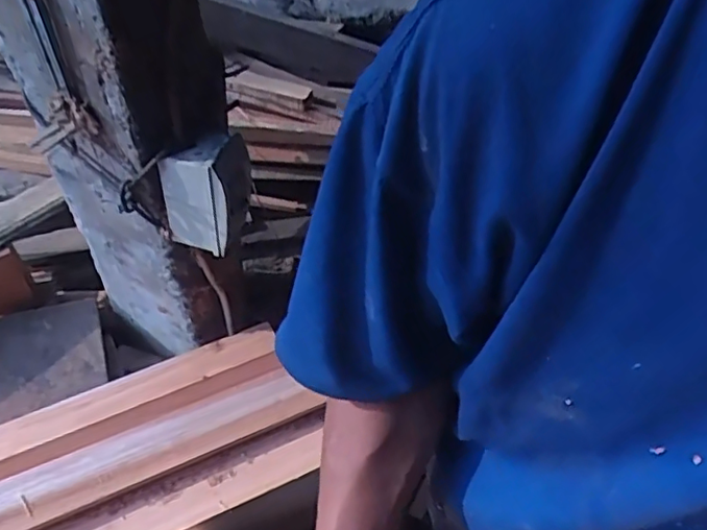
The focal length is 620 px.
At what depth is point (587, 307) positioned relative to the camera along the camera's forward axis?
272mm

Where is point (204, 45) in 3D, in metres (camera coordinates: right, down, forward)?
(-0.157, -0.232, 0.657)

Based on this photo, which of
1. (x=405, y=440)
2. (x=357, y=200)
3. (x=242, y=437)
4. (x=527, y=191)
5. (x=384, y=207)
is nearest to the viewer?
(x=527, y=191)

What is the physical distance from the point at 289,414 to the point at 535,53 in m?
0.638

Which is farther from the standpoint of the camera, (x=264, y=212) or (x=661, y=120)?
(x=264, y=212)

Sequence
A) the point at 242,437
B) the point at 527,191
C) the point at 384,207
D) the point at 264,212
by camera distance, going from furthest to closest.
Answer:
the point at 264,212
the point at 242,437
the point at 384,207
the point at 527,191

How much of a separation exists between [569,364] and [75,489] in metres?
0.626

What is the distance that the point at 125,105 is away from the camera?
0.602 meters

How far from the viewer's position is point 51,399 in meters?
0.875

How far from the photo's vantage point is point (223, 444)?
0.761 m

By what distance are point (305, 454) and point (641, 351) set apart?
552 millimetres

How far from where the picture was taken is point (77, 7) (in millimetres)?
547

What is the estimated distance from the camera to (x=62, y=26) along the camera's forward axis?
57.6 cm

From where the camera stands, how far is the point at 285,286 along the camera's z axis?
117.9 cm

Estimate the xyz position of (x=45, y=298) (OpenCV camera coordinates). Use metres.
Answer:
(-0.490, 0.054, 0.990)

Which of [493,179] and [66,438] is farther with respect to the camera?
[66,438]

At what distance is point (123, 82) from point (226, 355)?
0.407 metres

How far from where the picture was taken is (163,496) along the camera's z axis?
0.747m

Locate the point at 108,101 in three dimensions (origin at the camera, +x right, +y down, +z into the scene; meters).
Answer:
(-0.242, -0.162, 0.617)

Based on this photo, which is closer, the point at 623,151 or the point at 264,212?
the point at 623,151

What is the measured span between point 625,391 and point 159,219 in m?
0.571

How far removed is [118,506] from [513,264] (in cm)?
65.7

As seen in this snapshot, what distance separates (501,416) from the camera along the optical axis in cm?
37.9
